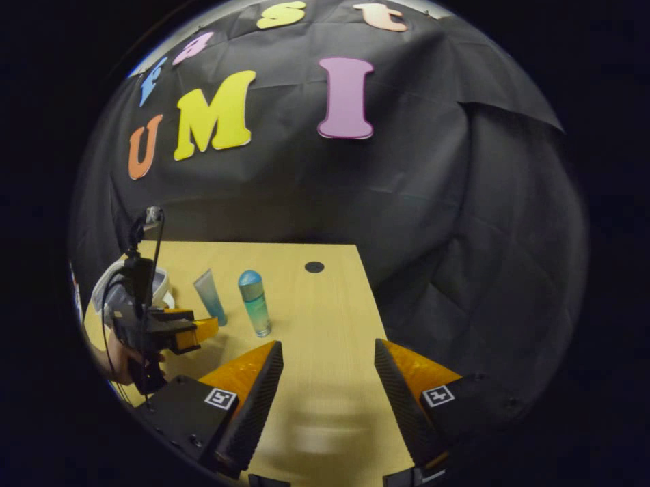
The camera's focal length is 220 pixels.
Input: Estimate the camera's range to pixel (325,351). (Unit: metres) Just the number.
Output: 0.359
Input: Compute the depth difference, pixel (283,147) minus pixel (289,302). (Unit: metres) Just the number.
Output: 0.099
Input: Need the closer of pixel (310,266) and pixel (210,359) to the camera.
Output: pixel (210,359)
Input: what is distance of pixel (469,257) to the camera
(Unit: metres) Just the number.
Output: 0.730
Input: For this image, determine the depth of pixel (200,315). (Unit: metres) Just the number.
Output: 0.421
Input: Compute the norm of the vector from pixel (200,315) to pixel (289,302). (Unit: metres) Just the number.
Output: 0.221
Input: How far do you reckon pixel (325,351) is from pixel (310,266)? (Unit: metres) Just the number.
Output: 0.321
